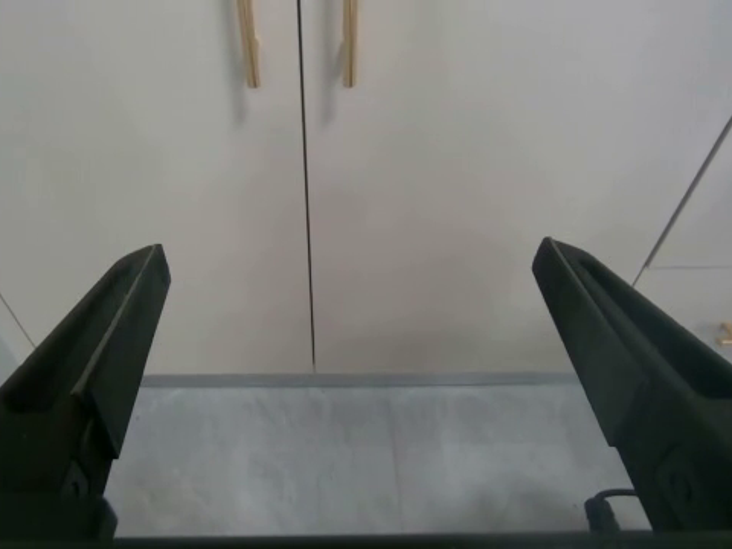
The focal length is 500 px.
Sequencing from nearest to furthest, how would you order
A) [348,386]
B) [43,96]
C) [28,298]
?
[43,96] < [28,298] < [348,386]

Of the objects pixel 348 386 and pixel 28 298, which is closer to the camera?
pixel 28 298

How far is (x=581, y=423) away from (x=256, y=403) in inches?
19.49

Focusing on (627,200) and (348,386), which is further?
(348,386)

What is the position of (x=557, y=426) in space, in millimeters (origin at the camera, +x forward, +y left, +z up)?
(771, -284, -228)

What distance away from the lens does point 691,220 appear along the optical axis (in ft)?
1.814

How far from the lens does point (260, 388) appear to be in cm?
76.4

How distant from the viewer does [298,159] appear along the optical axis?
44.6 centimetres

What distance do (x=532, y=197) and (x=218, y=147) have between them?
30.5 cm

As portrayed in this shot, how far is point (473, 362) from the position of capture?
687mm

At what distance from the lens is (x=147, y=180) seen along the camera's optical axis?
0.445 m

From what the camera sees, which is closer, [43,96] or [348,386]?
[43,96]

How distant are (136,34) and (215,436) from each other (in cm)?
54.8

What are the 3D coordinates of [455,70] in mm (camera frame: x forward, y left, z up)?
(409, -70, 164)

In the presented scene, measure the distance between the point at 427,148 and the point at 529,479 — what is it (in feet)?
1.652

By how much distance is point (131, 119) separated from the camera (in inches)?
15.90

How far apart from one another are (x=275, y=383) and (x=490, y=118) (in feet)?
1.666

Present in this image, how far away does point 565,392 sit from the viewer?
2.667 ft

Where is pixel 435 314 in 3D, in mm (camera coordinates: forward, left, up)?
(613, -81, -49)

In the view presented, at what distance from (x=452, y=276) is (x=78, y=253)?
0.409m

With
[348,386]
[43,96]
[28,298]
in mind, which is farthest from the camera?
[348,386]

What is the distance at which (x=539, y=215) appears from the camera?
52.4cm

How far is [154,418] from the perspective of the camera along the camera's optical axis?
28.19 inches
